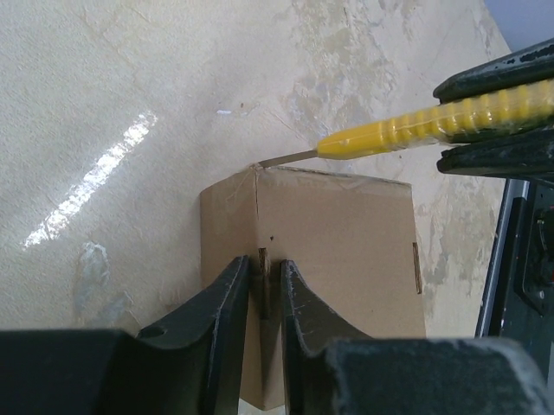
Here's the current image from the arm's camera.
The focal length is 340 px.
> From this vantage point, how far off is the express box at 338,243?
Roughly 6 inches from the viewpoint.
> Right or left: which way to slide the gripper toward the express box at 338,243?
That's right.
> Looking at the gripper, is the yellow-handled blade at 407,131 off to its left or its right?
Right, that's it.
